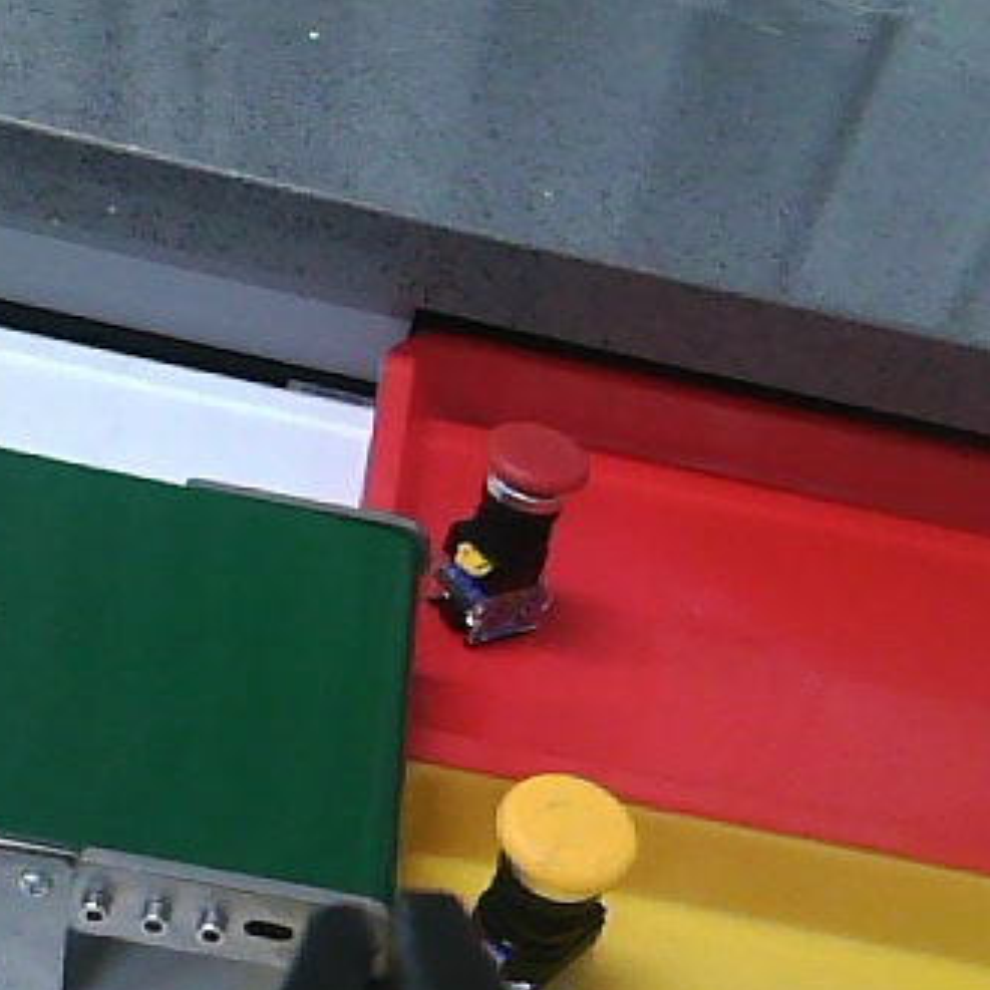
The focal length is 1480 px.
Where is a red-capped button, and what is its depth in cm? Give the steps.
Position in the image: (534, 458)
Edges: (487, 444), (587, 477)
Span in pixels = sqrt((587 - 487)^2 + (477 - 444)^2) = 105 px
True span ≈ 3.6 cm
Distance = focal length * true span / span in pixels = 1480 * 3.6 / 105 = 50.7 cm
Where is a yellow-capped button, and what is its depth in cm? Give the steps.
Position in the image: (567, 841)
Edges: (531, 778), (603, 893)
Span in pixels = sqrt((603 - 531)^2 + (893 - 778)^2) = 136 px
True span ≈ 3.6 cm
Distance = focal length * true span / span in pixels = 1480 * 3.6 / 136 = 39.2 cm
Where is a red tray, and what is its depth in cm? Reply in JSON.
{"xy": [829, 630], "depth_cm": 58.8}
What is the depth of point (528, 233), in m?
0.59
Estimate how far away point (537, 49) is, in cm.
75.1
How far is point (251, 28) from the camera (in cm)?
69.2
